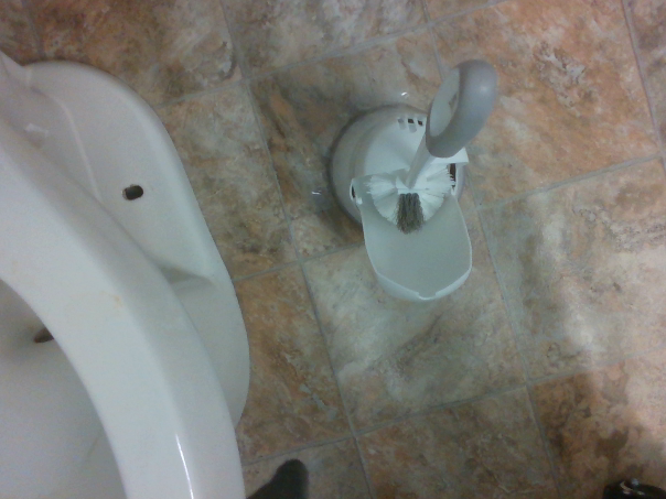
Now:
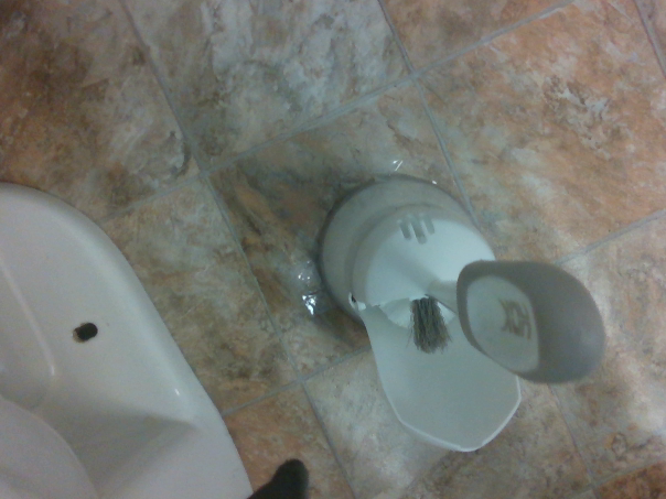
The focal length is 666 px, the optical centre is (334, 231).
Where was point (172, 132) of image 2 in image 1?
[224, 42]
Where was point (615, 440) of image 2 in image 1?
[551, 348]
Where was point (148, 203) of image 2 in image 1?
[197, 97]
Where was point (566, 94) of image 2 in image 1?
[551, 57]
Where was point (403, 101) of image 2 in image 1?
[417, 44]
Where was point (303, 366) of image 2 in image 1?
[304, 250]
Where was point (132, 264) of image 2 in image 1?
[177, 146]
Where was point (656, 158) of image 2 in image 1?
[618, 121]
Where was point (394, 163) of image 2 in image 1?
[402, 95]
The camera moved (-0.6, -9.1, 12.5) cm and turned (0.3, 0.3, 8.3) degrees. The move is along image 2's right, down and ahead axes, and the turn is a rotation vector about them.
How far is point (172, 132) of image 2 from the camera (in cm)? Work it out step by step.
Same point in image 1: (224, 42)
Lens distortion: small
Without the rotation = (224, 42) rotated by (-0.3, -0.3, -8.3) degrees = (195, 64)
Shift in y = 64 - 132 = -68 px
Pixels from centre = 64 - 231 = -167 px
Depth = (focal length * move down - pixels from centre * move ahead) / shift = (666 * (-9.1) - (-167) * 12.5) / (-68) = (-6060.6 - (-2087.5)) / (-68) = -3973.1 / (-68) = 58.4 cm
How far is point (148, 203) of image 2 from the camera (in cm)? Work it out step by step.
Same point in image 1: (197, 97)
Lens distortion: small
Without the rotation = (197, 97) rotated by (-0.3, -0.3, -8.3) degrees = (176, 122)
Shift in y = 122 - 203 = -81 px
Pixels from centre = 122 - 231 = -109 px
Depth = (focal length * move down - pixels from centre * move ahead) / shift = (666 * (-9.1) - (-109) * 12.5) / (-81) = (-6060.6 - (-1362.5)) / (-81) = -4698.1 / (-81) = 58.0 cm
